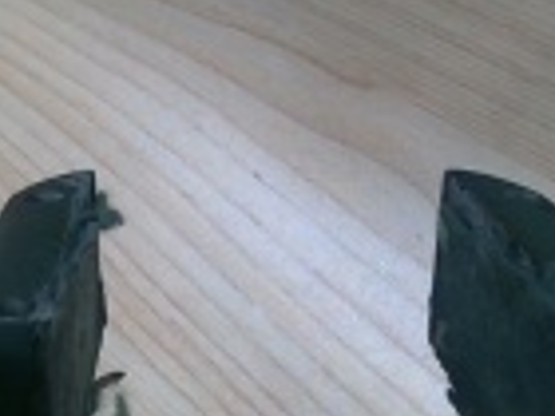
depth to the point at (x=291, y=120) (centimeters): 21.0
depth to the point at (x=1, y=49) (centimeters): 24.8
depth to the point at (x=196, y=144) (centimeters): 21.4
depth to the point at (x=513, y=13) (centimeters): 20.8
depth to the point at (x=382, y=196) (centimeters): 19.4
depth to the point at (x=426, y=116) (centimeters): 20.1
